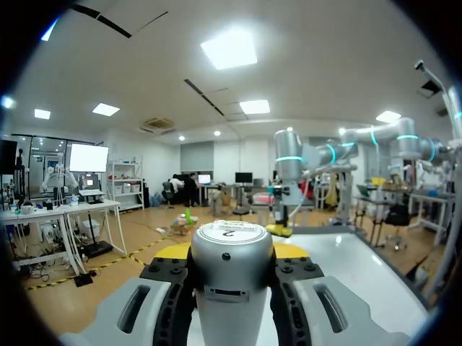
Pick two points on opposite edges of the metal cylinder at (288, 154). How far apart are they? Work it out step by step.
Physical size ≈ 9.7 cm
Opposite edges: (275, 156), (301, 154)
Size in pixels = √((301 − 275)² + (156 − 154)²) = 26 px
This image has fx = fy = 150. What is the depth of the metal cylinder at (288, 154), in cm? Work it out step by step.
Depth = focal length × physical size / size in pixels = 150 × 9.7 / 26 = 56.0 cm
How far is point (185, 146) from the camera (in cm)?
556.4
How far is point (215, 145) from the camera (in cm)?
529.2
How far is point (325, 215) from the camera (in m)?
3.386
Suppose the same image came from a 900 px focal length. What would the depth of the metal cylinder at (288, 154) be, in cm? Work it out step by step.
Depth = focal length × physical size / size in pixels = 900 × 9.7 / 26 = 335.8 cm
